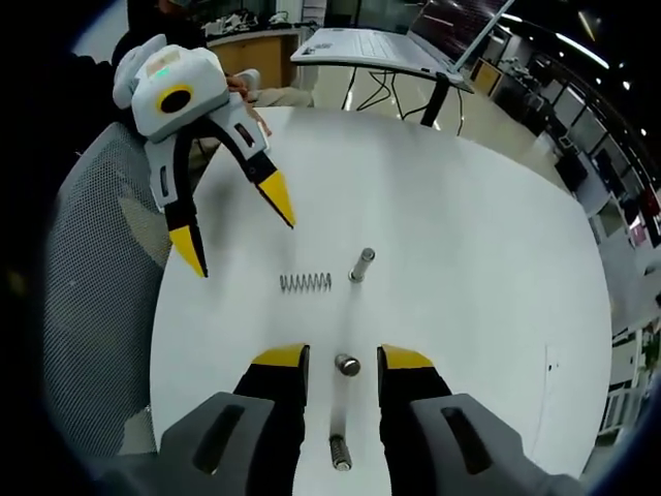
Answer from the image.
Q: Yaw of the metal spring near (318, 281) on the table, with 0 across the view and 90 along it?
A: 2°
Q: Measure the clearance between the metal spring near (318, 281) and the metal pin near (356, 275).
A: 0.020 metres
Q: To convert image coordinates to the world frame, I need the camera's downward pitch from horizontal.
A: 64°
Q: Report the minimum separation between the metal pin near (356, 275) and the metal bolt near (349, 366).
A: 0.076 metres
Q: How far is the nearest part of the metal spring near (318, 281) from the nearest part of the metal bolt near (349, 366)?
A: 0.068 metres
